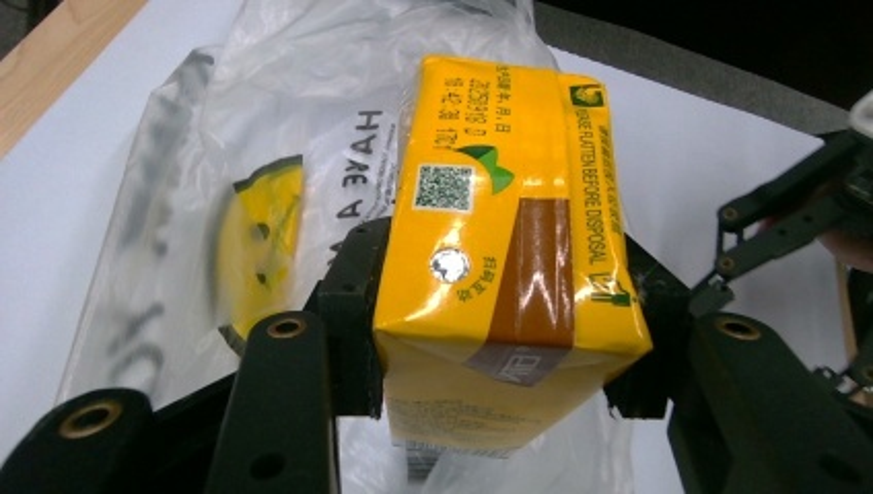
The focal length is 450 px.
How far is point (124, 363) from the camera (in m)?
0.166
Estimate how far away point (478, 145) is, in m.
0.085
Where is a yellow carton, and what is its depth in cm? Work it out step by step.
Location: (511, 324)
Endpoints: (390, 245), (629, 277)
Apparent size = √((629 - 390)² + (277 - 245)²) = 241 px
Physical size ≈ 4.1 cm
Depth = focal length × physical size / apparent size = 450 × 4.1 / 241 = 7.7 cm
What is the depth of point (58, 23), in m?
0.287
